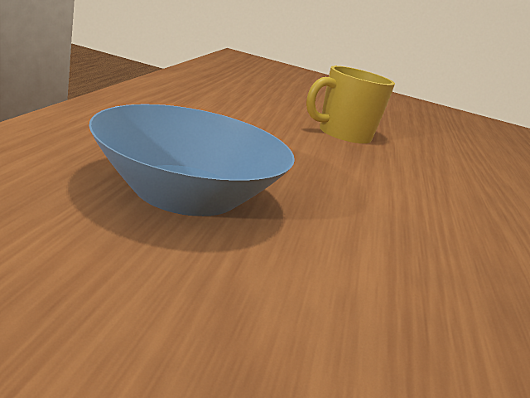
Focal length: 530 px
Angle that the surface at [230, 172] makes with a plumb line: 42°
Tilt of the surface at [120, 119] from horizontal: 56°
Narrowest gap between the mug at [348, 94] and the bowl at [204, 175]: 17.5 cm
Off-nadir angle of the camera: 67°
